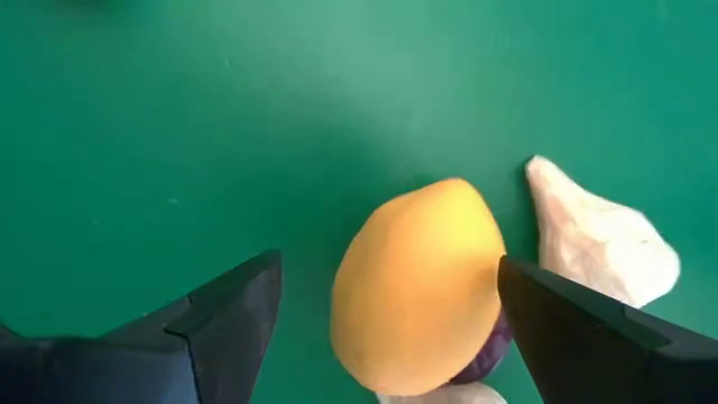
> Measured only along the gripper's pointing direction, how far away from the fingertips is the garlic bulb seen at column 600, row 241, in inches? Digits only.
0.7
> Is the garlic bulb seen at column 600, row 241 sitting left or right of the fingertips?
right
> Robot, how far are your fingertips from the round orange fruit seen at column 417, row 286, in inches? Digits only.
0.3
